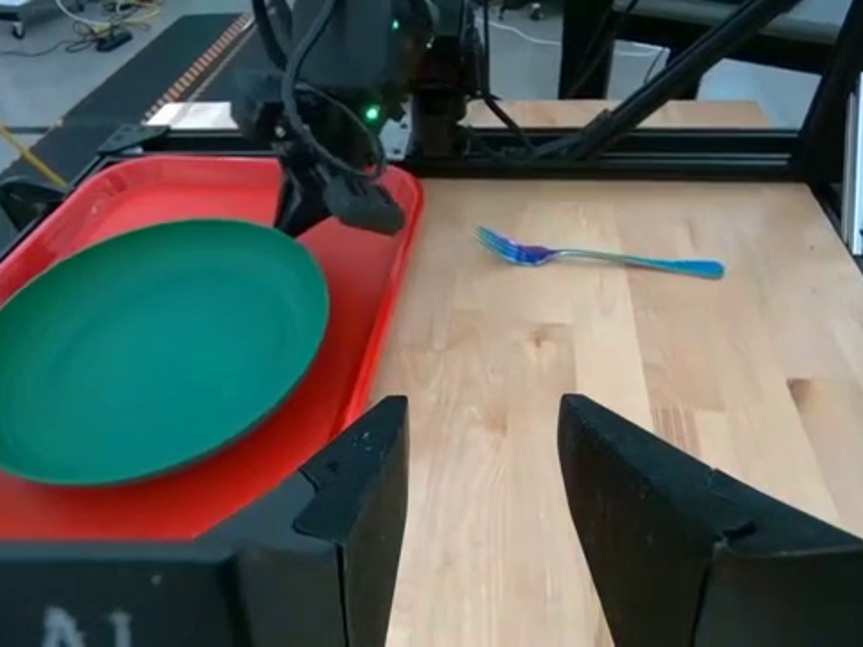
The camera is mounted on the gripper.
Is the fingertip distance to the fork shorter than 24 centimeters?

no

